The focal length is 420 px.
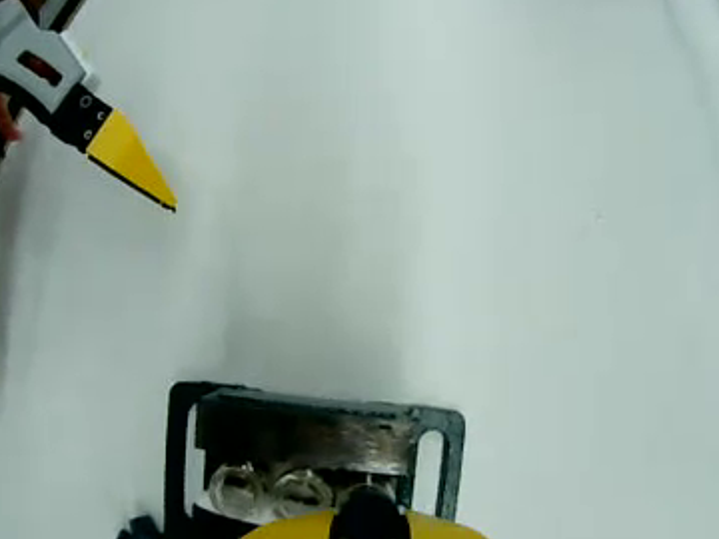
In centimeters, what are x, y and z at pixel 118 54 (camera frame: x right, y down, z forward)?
(-17.1, -15.9, 24.1)

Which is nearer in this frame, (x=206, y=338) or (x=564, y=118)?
(x=206, y=338)

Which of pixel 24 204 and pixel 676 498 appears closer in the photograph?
pixel 676 498

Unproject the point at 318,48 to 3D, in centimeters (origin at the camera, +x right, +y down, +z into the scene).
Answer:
(-2.5, -13.7, 23.6)

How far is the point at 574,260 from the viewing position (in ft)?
0.67

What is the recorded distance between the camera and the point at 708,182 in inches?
8.63

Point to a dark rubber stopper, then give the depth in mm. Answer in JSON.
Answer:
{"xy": [370, 514], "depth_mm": 108}

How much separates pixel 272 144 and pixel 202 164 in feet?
0.13

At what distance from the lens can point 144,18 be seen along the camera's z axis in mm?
250

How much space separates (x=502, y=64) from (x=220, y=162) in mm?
179

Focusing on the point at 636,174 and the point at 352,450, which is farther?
the point at 636,174

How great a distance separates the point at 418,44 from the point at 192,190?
0.526ft

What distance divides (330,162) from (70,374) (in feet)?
0.59

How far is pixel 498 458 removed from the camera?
179 mm

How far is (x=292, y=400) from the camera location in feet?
0.52

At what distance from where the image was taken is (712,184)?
219mm

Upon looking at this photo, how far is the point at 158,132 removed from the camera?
222 millimetres

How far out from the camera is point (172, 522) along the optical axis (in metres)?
0.17
